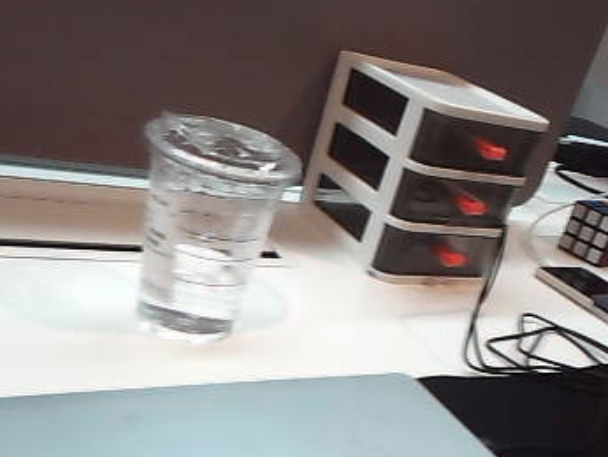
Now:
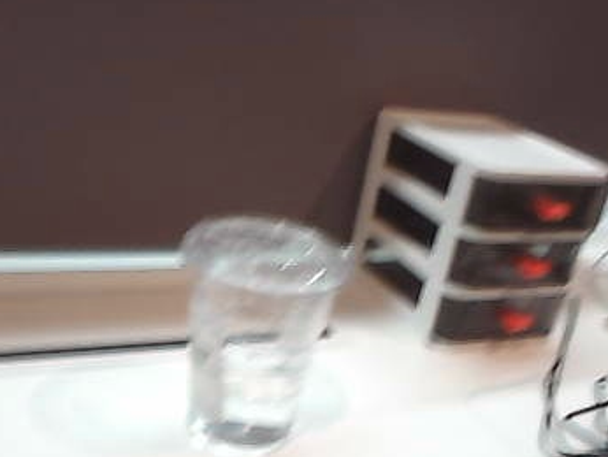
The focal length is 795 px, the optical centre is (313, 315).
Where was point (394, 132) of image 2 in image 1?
[352, 69]
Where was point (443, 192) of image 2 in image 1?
[394, 126]
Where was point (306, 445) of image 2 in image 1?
[248, 340]
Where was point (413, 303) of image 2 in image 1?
[359, 235]
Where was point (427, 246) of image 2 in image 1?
[376, 179]
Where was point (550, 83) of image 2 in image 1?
[501, 44]
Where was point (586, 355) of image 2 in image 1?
[513, 296]
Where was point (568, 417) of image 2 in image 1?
[491, 340]
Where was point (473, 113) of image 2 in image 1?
[426, 65]
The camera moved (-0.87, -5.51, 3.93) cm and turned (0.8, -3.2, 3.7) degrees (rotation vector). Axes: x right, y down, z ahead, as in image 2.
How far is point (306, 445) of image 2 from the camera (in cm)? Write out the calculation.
Match in image 1: (248, 340)
Lens distortion: small
Without the rotation = (248, 340) rotated by (-0.8, 3.2, -3.7) degrees = (295, 354)
Disparity in y = 354 - 445 = -91 px
Pixels from centre = 354 - 315 = 39 px
Depth = (focal length × move down - pixels from centre × move ahead) / disparity = (795 × (-5.51) - 39 × 3.93) / (-91) = (-4380.45 - 153.27) / (-91) = -4533.72 / (-91) = 49.8 cm
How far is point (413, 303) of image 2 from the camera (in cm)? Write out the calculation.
Match in image 1: (359, 235)
Lens distortion: small
Without the rotation = (359, 235) rotated by (-0.8, 3.2, -3.7) degrees = (399, 242)
Disparity in y = 242 - 303 = -61 px
Pixels from centre = 242 - 315 = -73 px
Depth = (focal length × move down - pixels from centre × move ahead) / disparity = (795 × (-5.51) - (-73) × 3.93) / (-61) = (-4380.45 - (-286.89)) / (-61) = -4093.56 / (-61) = 67.1 cm
